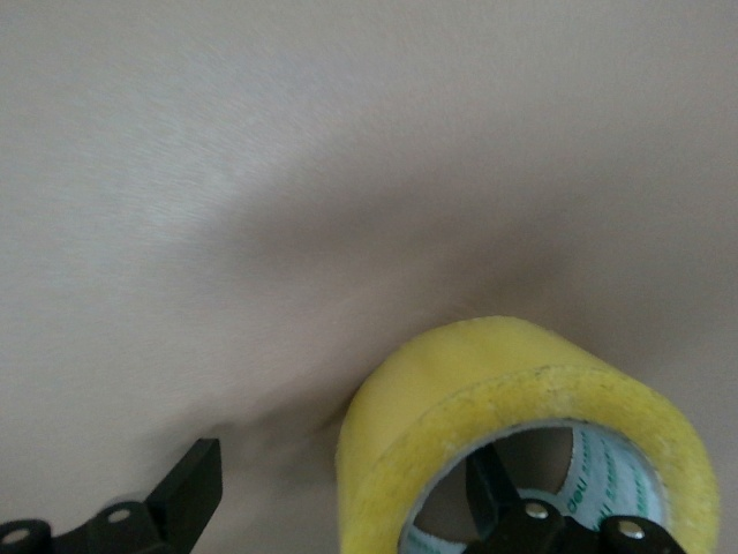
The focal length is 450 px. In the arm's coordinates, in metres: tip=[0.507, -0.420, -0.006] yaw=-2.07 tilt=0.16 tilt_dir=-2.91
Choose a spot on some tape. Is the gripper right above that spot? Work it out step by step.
Tape: pixel (469, 383)
Spot straight below the gripper: (344, 451)
Offset right in the picture ≈ 0.032 m
Offset up in the picture ≈ 0.045 m
Picture right, in the arm's axes = (cos(yaw), sin(yaw)) = (cos(-2.07), sin(-2.07)) = (-0.479, -0.878)
Picture up, in the arm's axes = (-sin(yaw), cos(yaw)) = (0.878, -0.479)
Move = offset right × picture right + offset up × picture up = 0.032 × (-0.479, -0.878) + 0.045 × (0.878, -0.479) = (0.024, -0.050) m
Target = tip + move = (0.507, -0.420) + (0.024, -0.050) = (0.531, -0.470) m
Distance to move = √(0.024² + (-0.050)²) = 0.055 m
Lined up (within 0.02 m)? 0.055 ≥ 0.02, so no
